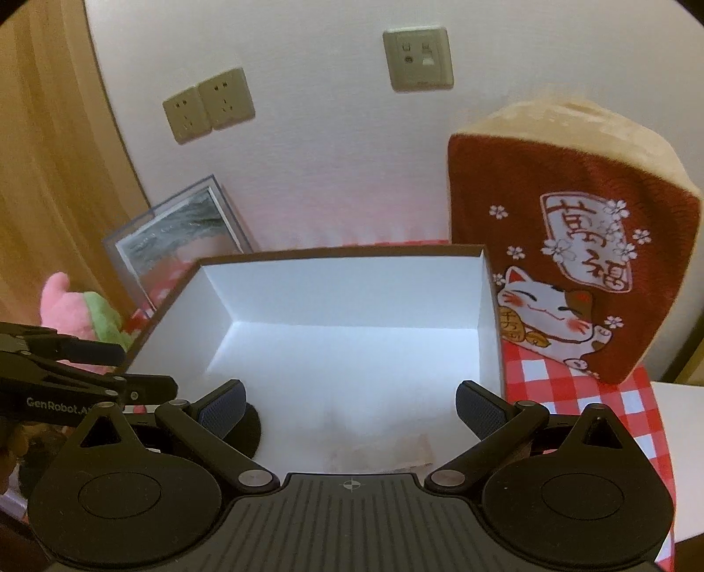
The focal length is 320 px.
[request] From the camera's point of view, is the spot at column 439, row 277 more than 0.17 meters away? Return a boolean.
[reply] true
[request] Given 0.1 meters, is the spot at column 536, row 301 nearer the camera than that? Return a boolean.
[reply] false
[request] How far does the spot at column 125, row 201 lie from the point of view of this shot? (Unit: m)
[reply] approximately 0.51 meters
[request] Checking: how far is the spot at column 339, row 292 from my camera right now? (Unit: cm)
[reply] approximately 37 centimeters
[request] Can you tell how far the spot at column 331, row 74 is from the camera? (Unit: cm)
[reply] approximately 38 centimeters
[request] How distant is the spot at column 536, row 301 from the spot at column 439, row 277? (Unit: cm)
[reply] approximately 10 centimeters
